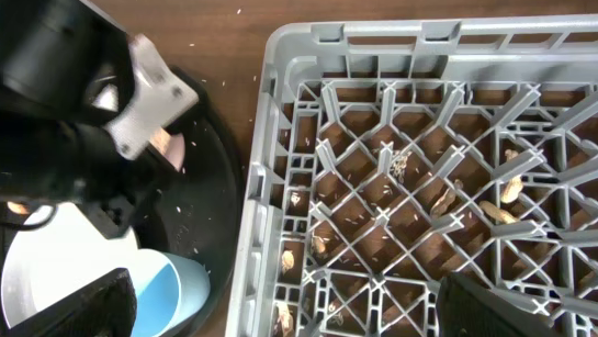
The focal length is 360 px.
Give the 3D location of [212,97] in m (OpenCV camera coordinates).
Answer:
(-0.108, -0.089, 0.436)

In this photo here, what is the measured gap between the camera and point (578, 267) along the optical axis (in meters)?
0.318

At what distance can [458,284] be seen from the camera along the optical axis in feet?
0.285

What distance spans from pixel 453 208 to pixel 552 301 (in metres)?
0.106

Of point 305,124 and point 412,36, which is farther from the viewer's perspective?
point 305,124

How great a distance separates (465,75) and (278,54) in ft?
0.614

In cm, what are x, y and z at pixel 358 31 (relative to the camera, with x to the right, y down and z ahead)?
(5.1, -12.0, 31.1)

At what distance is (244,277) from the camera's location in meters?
0.280

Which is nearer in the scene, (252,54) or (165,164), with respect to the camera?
(165,164)

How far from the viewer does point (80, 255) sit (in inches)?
16.32

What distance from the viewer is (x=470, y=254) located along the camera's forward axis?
0.337 metres

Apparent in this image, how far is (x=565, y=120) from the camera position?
0.329 m

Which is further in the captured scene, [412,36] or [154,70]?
[412,36]

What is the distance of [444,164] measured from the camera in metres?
0.304

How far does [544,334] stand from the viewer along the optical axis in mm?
65

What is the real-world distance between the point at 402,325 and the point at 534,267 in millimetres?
124

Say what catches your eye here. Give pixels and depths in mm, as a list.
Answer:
- cup [170, 290]: 333 mm

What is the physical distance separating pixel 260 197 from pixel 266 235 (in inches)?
1.55
